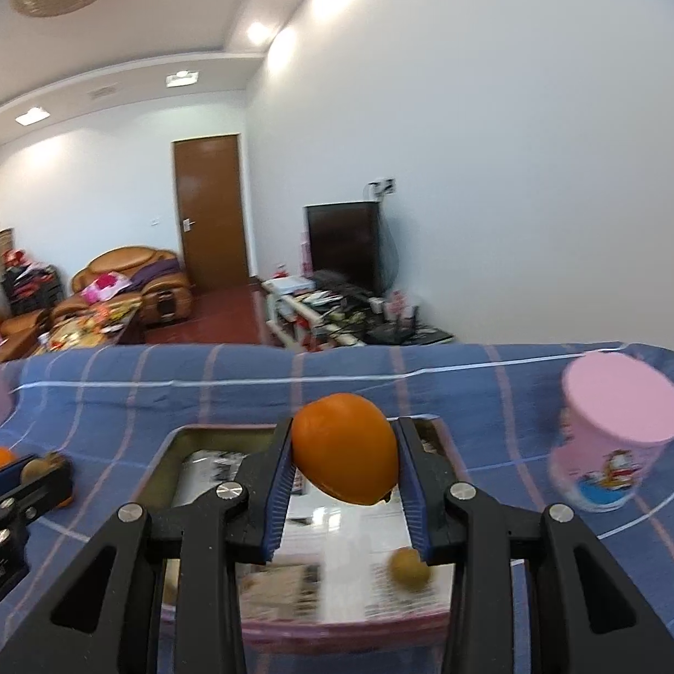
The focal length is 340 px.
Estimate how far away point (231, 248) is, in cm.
410.5
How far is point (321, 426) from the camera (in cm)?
10.2
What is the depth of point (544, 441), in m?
0.24
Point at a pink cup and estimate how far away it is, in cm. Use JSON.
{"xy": [626, 410], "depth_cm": 15.4}
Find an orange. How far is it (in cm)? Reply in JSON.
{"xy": [343, 437], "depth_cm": 9.9}
